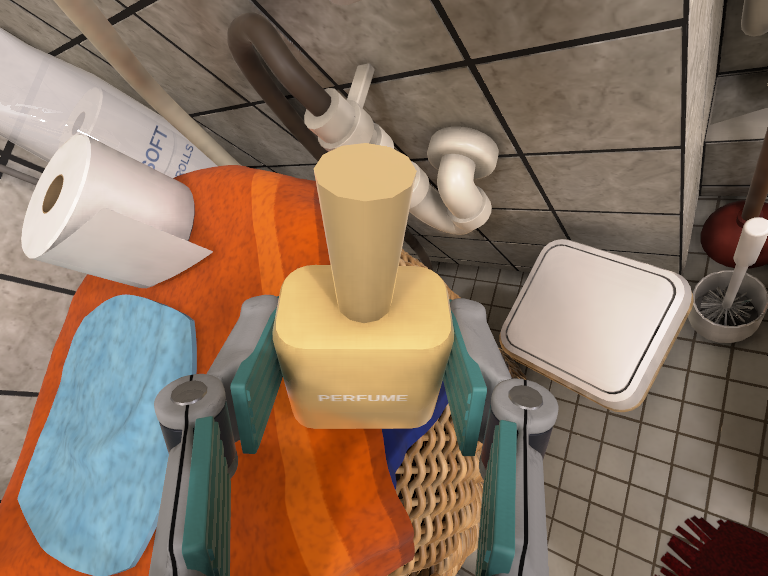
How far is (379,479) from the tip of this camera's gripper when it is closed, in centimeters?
16.6

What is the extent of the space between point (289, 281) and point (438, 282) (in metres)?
0.046

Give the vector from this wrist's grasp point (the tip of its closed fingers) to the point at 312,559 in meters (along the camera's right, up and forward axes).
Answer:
(-0.037, -0.144, 0.123)

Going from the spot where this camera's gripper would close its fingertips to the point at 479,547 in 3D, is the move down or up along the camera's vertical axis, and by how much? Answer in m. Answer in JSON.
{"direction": "down", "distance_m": 0.034}

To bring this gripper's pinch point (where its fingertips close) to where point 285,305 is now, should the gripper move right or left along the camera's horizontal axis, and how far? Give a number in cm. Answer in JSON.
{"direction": "left", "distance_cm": 2.2}

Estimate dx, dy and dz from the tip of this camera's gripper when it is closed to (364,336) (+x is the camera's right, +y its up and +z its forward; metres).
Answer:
(0.001, 0.006, -0.019)

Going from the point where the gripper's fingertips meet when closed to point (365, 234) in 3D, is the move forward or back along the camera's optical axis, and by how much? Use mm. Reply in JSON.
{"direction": "back", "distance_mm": 43}

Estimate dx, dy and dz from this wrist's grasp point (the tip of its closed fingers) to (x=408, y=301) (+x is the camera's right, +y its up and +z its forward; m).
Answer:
(0.014, 0.016, -0.010)

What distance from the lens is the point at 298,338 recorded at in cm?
11.5

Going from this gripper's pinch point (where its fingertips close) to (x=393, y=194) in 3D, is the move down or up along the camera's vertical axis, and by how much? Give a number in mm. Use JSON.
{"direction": "up", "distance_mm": 39}

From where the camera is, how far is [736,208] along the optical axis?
0.724 m

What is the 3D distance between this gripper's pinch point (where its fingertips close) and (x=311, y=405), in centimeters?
2.5

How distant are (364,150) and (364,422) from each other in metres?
0.092

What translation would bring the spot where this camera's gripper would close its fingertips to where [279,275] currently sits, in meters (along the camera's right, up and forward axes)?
(-0.075, 0.029, 0.197)

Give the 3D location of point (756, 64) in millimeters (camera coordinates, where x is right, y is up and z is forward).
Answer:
(558, 335, 637)

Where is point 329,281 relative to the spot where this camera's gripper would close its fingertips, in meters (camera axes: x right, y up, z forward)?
(-0.010, 0.022, -0.006)

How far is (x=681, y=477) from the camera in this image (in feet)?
2.346

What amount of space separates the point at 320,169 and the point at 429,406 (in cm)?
8.7

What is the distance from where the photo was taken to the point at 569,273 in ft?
1.922

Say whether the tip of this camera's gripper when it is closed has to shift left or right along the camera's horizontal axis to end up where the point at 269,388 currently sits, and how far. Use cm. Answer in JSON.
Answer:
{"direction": "left", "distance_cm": 2.6}
